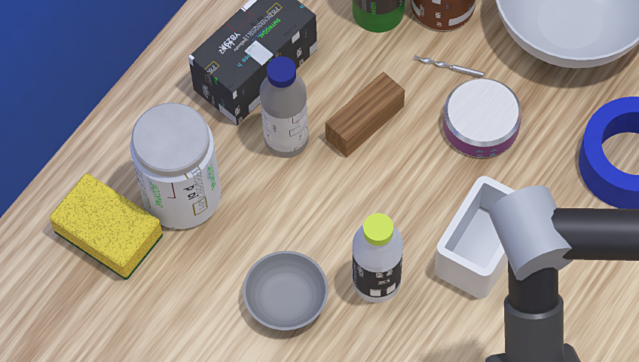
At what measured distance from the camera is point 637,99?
1.917 metres

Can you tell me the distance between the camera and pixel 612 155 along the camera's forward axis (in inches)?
76.42

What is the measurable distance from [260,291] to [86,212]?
8.00 inches

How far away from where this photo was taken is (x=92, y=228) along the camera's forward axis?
187.0 centimetres

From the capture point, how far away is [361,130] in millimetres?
1921

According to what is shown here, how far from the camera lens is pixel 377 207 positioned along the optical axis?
191.9 centimetres

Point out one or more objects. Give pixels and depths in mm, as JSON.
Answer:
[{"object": "bottle", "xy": [377, 259], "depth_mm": 1777}]

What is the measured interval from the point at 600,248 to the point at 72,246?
0.635 meters

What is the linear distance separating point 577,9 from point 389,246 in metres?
0.423

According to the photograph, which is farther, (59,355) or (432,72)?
(432,72)

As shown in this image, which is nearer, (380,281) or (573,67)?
(380,281)

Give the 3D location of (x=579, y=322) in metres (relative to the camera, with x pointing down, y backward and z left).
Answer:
(0.148, -1.857, -0.273)

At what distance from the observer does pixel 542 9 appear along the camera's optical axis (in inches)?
79.49

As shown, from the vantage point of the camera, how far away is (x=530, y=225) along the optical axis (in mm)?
1528

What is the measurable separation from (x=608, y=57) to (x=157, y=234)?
0.522 m

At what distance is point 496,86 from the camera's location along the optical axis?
1941mm

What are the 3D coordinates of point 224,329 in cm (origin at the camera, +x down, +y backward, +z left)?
(15.6, -186.0, 10.0)
